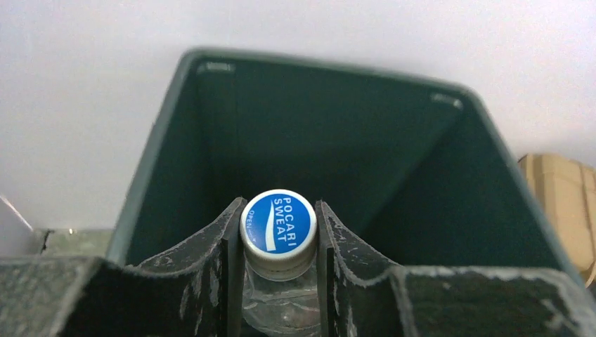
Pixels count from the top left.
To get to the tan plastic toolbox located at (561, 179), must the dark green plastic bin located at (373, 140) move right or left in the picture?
right

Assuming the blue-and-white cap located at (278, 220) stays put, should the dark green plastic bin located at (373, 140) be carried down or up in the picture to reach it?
down

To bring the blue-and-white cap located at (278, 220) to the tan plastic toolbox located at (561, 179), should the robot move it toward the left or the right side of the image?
right

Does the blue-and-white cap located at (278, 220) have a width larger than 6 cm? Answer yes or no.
no

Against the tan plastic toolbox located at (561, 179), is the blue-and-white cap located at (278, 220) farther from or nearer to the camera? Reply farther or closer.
closer

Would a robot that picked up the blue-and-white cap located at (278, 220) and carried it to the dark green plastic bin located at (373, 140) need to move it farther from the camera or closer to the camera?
farther

